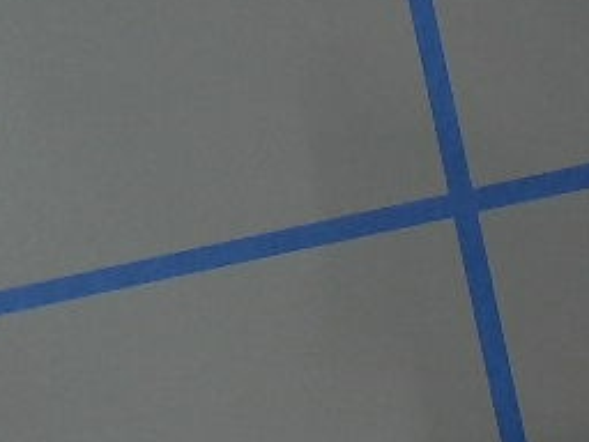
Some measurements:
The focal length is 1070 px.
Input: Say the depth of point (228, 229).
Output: It's 45.3 centimeters away.
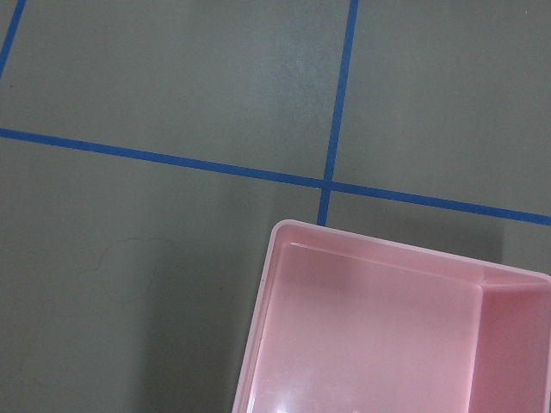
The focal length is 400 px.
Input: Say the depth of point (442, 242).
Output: It's 44.0 centimeters away.
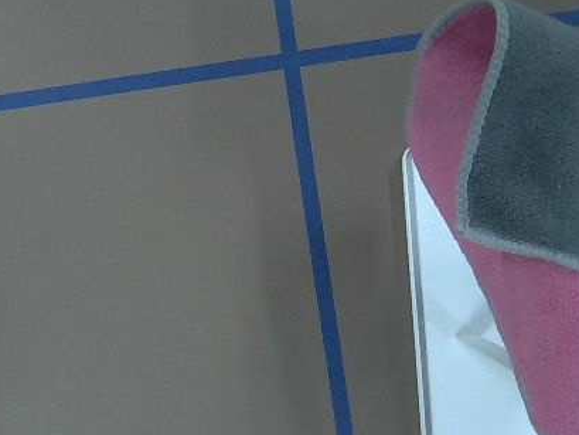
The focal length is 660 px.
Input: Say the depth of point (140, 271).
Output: It's 40.4 centimeters away.
